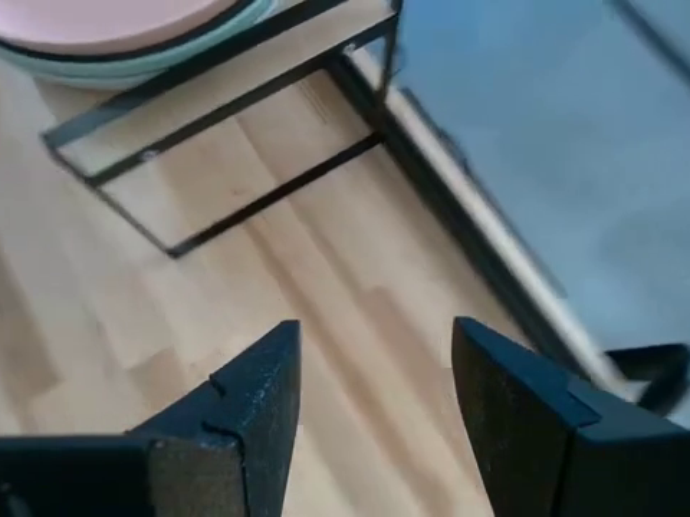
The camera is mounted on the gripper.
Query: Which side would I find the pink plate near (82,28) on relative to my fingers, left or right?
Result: left
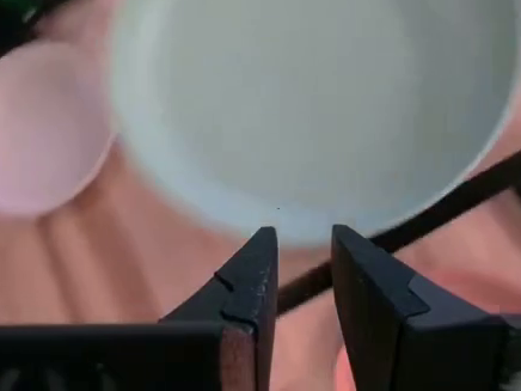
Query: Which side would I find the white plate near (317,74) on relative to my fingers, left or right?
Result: right
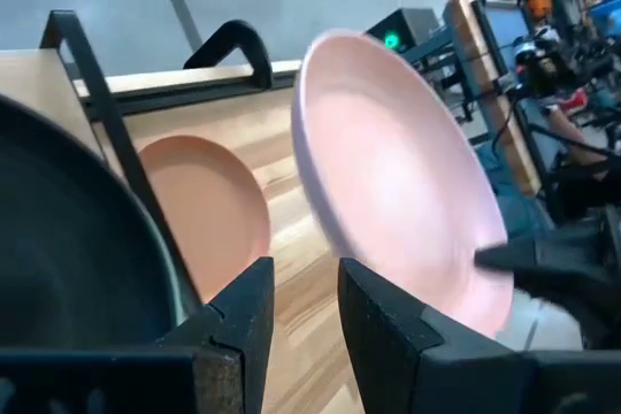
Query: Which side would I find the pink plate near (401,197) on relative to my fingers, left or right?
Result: right
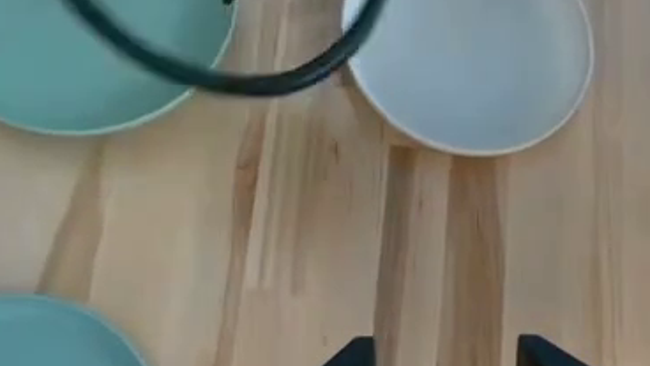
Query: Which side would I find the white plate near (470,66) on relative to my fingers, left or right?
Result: right
